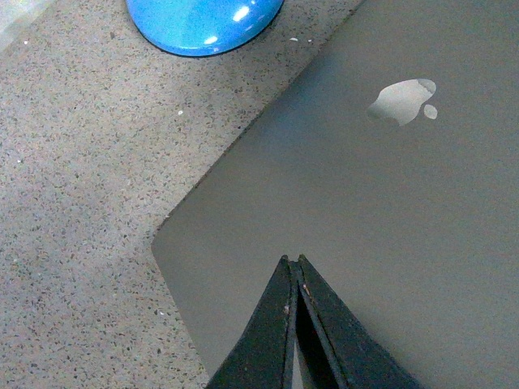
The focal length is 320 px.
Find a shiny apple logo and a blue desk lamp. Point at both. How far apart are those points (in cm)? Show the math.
Shiny apple logo: pixel (402, 104), depth ≈ 23.0 cm
Blue desk lamp: pixel (182, 27), depth ≈ 26.1 cm
Gap across the image ≈ 17.9 cm
Depth gap = 26.1 − 23.0 = 3.1 cm
Distance = √(gap across the image² + depth gap²) = √(17.9² + 3.1²) = 18.2 cm
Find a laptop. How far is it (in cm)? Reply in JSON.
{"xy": [377, 172], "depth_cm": 22.0}
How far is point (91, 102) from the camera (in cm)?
27.1
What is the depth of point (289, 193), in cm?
22.7
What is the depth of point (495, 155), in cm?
20.9
